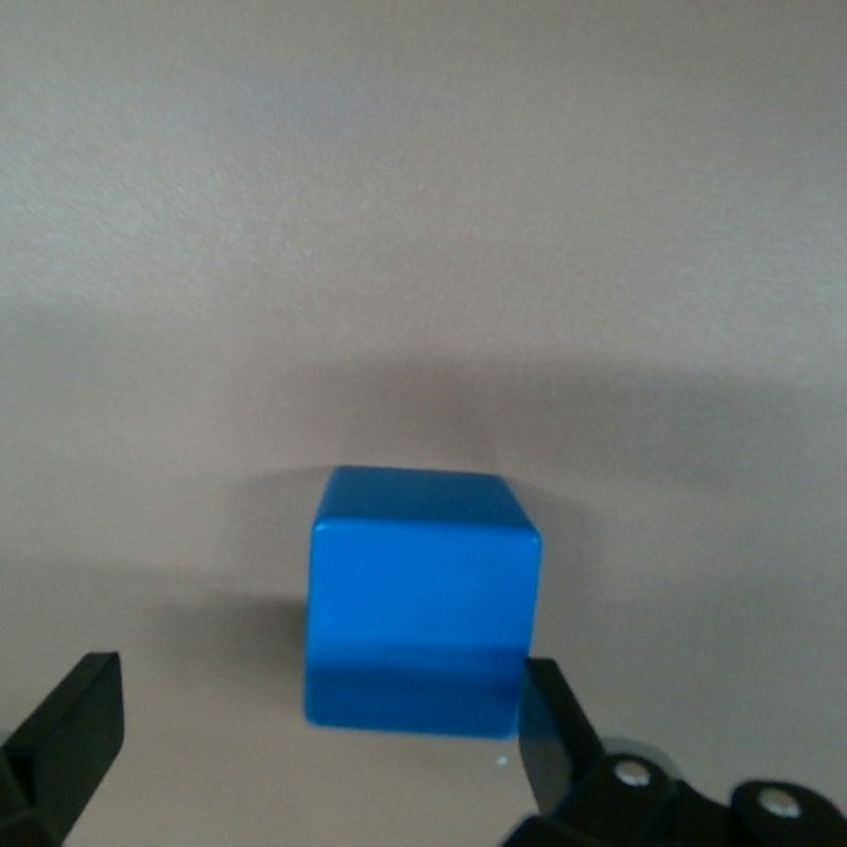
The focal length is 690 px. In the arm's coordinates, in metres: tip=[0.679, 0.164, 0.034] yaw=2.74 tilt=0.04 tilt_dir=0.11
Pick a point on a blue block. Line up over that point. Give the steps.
Blue block: at (426, 556)
Going straight down, the gripper lands at: (328, 674)
Gap right in the image ~ 0.023 m
Gap up in the image ~ 0.034 m
Image right, in the arm's axes = (cos(yaw), sin(yaw)) = (cos(2.74), sin(2.74)) = (-0.920, 0.391)
Image up, in the arm's axes = (-sin(yaw), cos(yaw)) = (-0.391, -0.920)
Move = gap right * image right + gap up * image up = 0.023 * (-0.920, 0.391) + 0.034 * (-0.391, -0.920) = (-0.034, -0.022) m
Goal = tip + move = (0.679, 0.164) + (-0.034, -0.022) = (0.645, 0.142) m
Distance to move = sqrt((-0.034)**2 + (-0.022)**2) = 0.040 m
Lined up before moving (within 0.02 m)? 0.040 >= 0.02, so no
